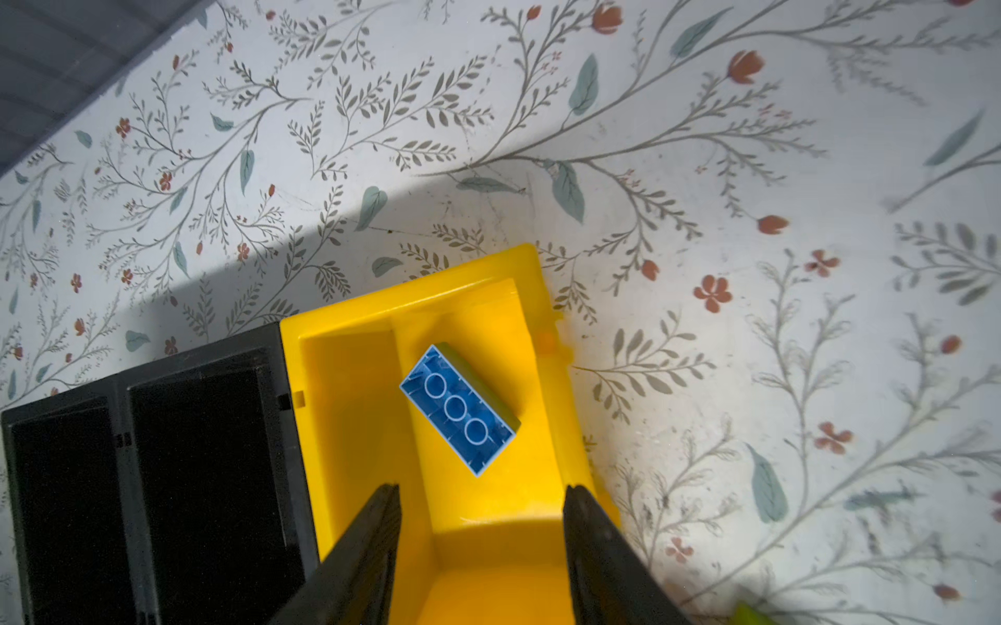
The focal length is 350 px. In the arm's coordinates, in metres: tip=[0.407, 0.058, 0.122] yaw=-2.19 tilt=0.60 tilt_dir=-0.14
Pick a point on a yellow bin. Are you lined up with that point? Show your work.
Yellow bin: pixel (481, 556)
Going straight down, the gripper lands at: (544, 413)
Offset right in the picture ≈ -0.037 m
Offset up in the picture ≈ -0.079 m
Picture right, in the arm's axes = (cos(yaw), sin(yaw)) = (cos(-2.19), sin(-2.19)) = (-0.580, -0.814)
Picture up, in the arm's axes = (-sin(yaw), cos(yaw)) = (0.814, -0.580)
Move = offset right * picture right + offset up * picture up = -0.037 * (-0.580, -0.814) + (-0.079) * (0.814, -0.580) = (-0.043, 0.076) m
Target = tip + move = (0.407, 0.058) + (-0.043, 0.076) = (0.364, 0.134) m
Length of the move = sqrt((-0.043)^2 + 0.076^2) = 0.087 m
Lined up (within 0.02 m)? 0.087 >= 0.02, so no
